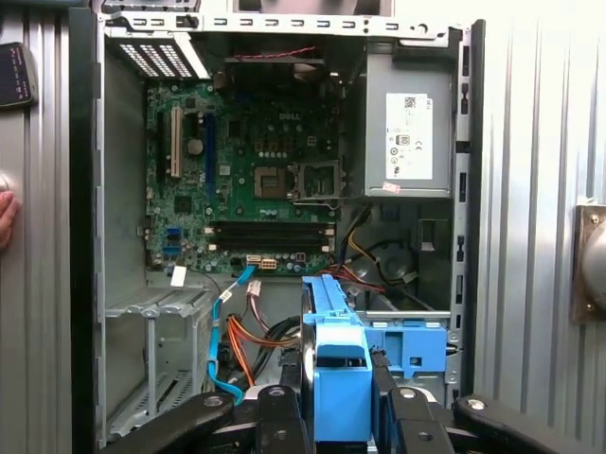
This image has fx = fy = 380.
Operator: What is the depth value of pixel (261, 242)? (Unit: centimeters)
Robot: It's 47.6 cm away.
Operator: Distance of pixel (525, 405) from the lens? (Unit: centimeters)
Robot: 51.5 cm, roughly.
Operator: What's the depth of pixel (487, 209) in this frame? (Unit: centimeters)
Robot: Close to 50.5 cm.
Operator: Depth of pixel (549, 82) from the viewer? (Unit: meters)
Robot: Somewhere near 0.500 m.
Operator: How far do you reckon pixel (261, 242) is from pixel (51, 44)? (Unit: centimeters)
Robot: Best guess: 37.9 cm.
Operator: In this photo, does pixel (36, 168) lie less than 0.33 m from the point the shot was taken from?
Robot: No
